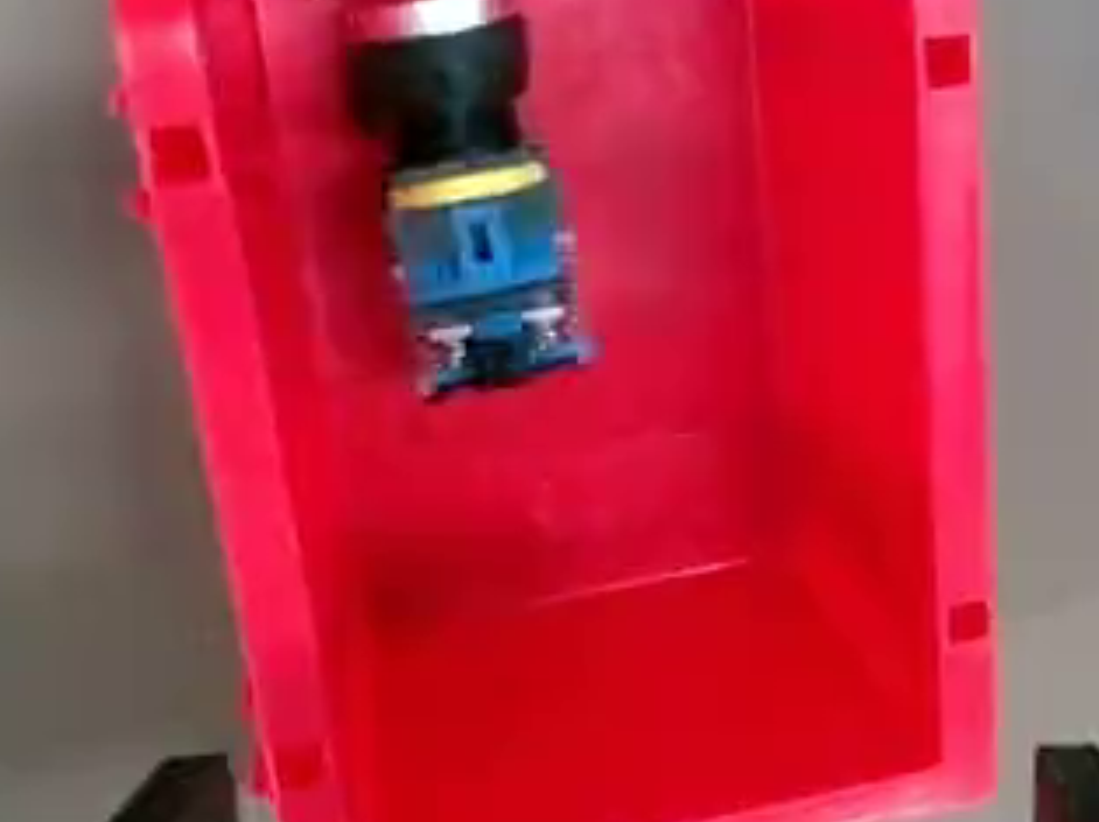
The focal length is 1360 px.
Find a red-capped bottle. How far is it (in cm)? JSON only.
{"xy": [456, 187], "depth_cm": 21.9}
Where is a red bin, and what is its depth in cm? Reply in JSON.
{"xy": [873, 313], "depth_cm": 21.5}
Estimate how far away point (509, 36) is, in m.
0.222
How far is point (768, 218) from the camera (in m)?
0.259
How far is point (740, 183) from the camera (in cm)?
26.0
